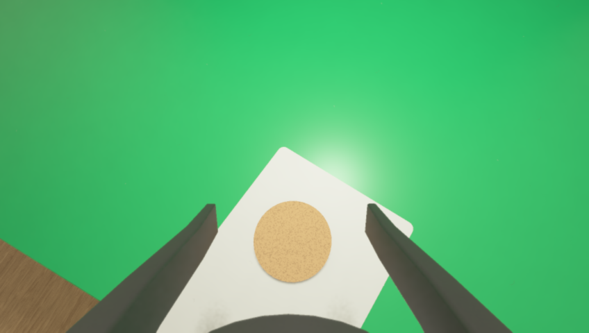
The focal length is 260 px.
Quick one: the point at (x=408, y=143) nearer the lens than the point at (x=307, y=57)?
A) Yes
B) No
A
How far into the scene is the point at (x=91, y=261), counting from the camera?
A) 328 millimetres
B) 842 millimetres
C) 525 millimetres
A
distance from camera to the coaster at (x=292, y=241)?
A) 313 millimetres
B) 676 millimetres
A
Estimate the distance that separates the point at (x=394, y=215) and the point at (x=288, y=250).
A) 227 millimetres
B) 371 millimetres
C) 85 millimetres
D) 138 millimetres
D
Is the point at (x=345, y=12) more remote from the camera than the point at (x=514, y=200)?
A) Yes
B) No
A
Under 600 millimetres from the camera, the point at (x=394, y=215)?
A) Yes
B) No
A
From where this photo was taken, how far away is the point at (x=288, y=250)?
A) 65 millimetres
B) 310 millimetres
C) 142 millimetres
B
